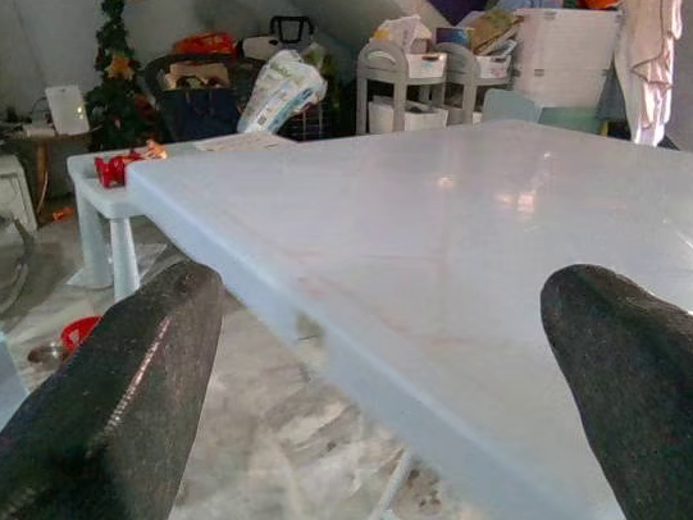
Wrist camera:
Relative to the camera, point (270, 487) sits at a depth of 107.5 centimeters.
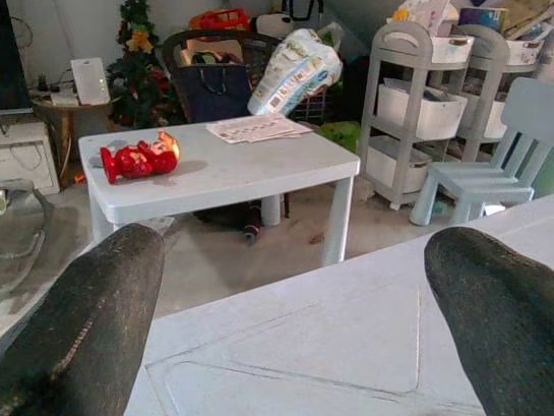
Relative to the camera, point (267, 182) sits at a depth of 103.1 centimeters.
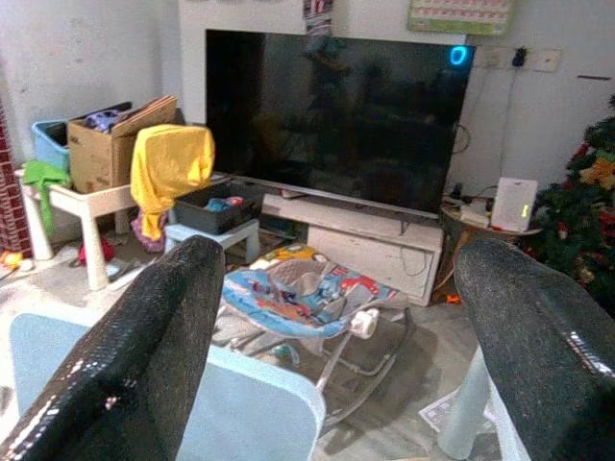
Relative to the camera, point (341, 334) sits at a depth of 103.3 centimeters.
